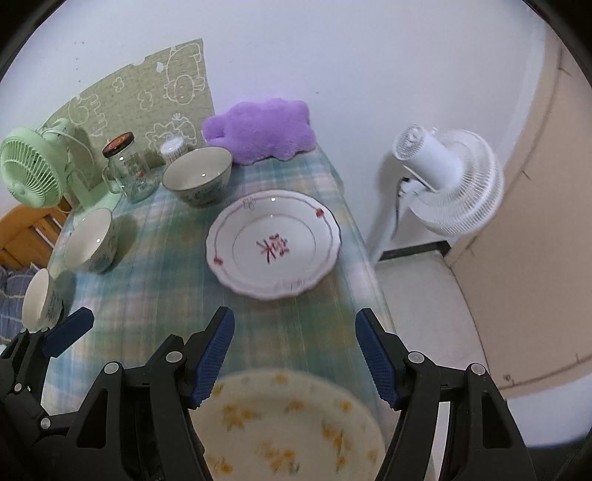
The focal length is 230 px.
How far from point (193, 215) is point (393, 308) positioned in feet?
3.226

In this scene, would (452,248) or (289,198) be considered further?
(452,248)

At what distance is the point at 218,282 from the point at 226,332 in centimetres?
20.3

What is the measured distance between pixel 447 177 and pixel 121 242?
68.5 cm

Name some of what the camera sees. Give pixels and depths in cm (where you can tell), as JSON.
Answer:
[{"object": "small bowl", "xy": [39, 298]}, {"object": "red-patterned plate", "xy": [274, 242], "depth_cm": 31.9}, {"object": "checked tablecloth", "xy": [167, 281], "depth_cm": 29.4}, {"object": "medium bowl", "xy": [91, 246]}, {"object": "large bowl", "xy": [198, 176], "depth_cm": 37.2}, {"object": "yellow-flowered plate", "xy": [289, 426], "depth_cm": 18.1}]

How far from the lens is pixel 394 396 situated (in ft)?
0.206

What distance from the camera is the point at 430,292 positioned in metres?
1.041

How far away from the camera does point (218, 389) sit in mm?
180

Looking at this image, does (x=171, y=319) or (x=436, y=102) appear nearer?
(x=171, y=319)

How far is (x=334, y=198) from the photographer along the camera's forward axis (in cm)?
37.4

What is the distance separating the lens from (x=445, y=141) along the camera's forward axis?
0.415 meters

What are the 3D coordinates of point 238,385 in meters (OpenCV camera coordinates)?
(-0.053, 0.124, 0.183)

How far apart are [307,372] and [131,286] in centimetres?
28.7

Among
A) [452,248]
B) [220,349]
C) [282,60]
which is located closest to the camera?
[220,349]

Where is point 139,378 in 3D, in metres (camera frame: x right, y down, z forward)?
(-0.058, 0.047, 0.061)

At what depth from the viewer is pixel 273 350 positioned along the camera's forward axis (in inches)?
9.51

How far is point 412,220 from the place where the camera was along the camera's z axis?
88.8cm

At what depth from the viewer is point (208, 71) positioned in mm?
327
